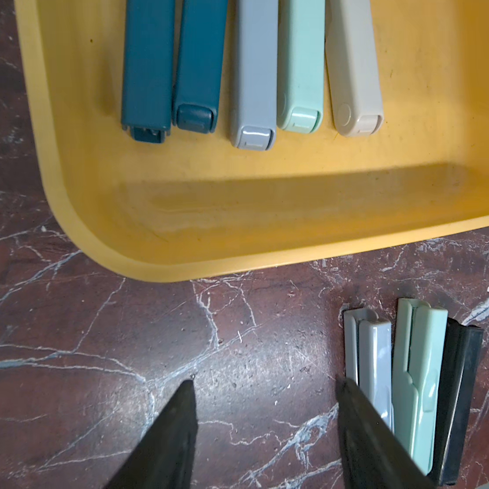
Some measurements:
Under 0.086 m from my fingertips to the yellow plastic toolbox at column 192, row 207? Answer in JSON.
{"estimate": false}
